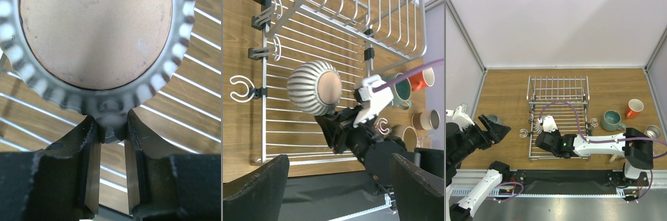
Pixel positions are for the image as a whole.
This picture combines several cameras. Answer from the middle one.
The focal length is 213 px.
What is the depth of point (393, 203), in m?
0.725
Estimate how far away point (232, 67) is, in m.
0.436
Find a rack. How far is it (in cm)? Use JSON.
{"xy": [290, 136], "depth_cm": 50.7}
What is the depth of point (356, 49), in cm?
66.1
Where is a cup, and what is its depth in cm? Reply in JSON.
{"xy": [313, 87], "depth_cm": 36.7}
